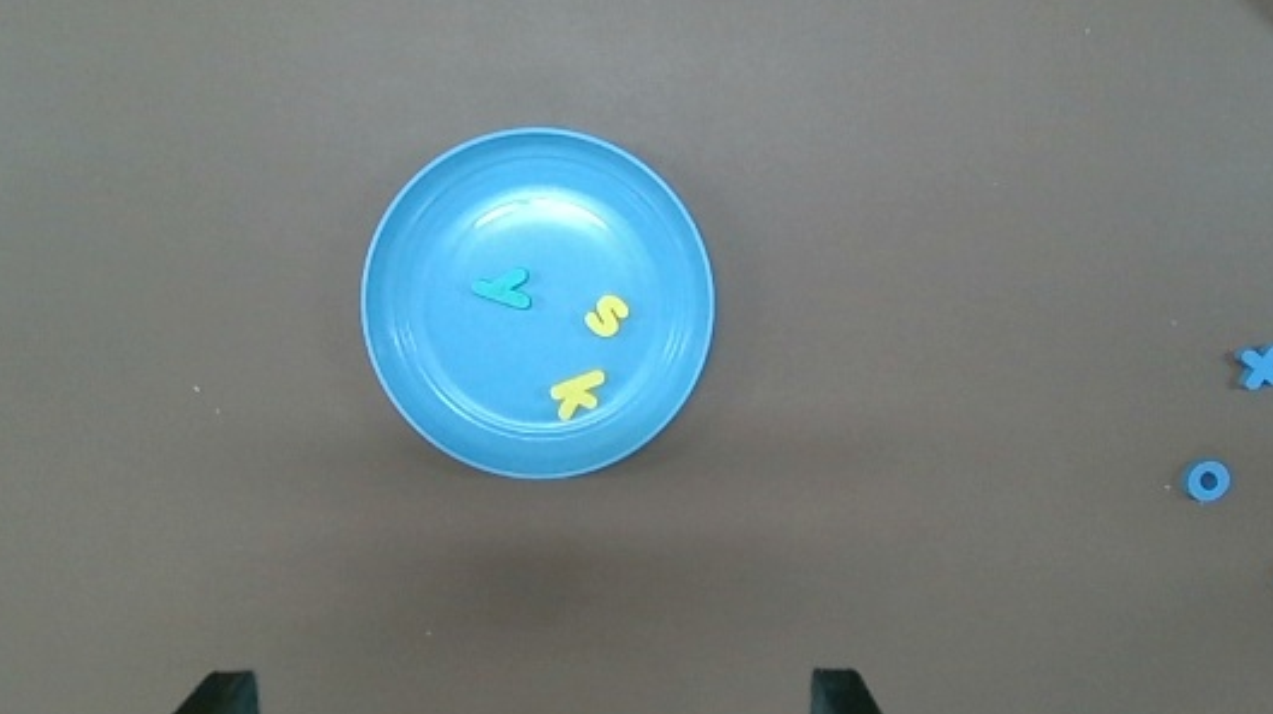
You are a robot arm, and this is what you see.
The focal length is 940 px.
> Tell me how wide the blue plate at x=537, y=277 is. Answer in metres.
0.197 m
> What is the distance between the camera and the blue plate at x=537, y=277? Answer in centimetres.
54.1 cm
